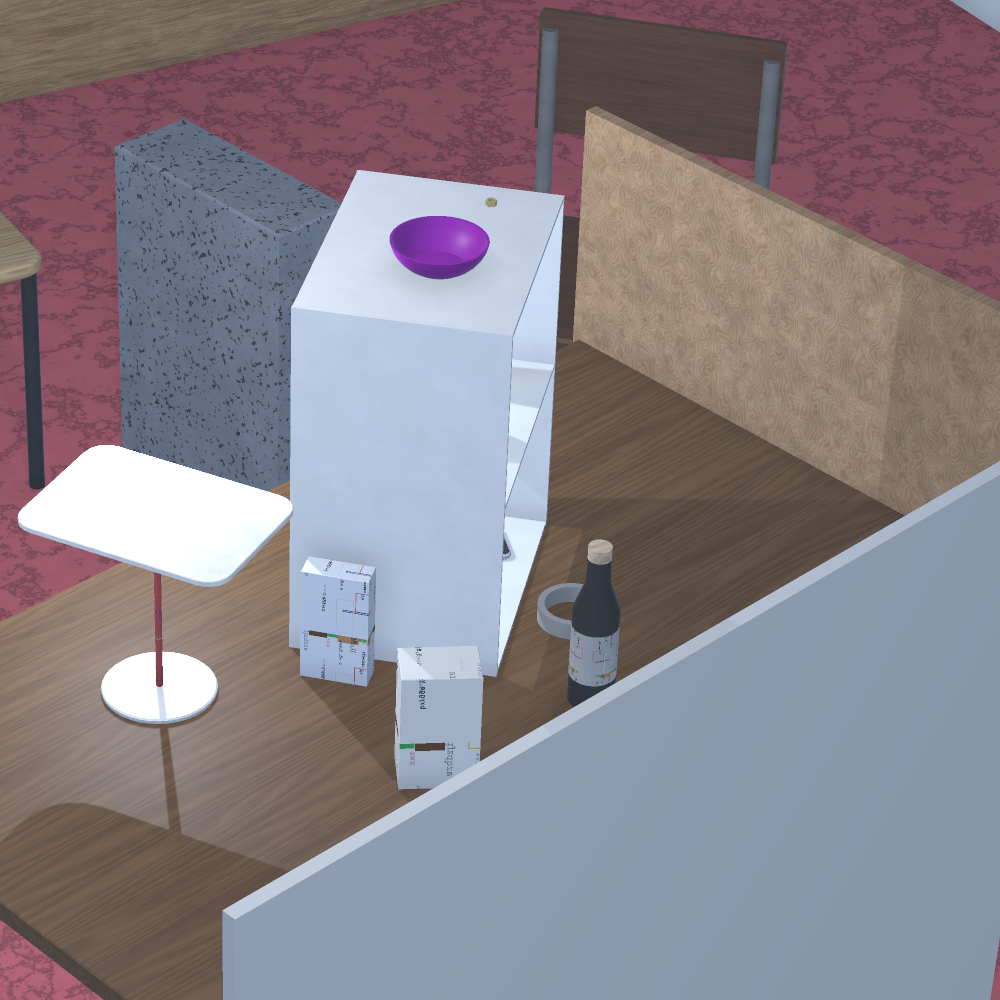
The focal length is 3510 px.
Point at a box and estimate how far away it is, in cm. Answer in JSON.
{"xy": [437, 714], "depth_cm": 420.0}
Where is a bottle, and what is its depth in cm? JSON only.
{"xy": [594, 629], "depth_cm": 433.3}
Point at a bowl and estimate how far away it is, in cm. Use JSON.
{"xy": [439, 246], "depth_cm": 433.7}
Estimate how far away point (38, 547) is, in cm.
602.5
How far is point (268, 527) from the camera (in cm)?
423.8
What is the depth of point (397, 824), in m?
3.813
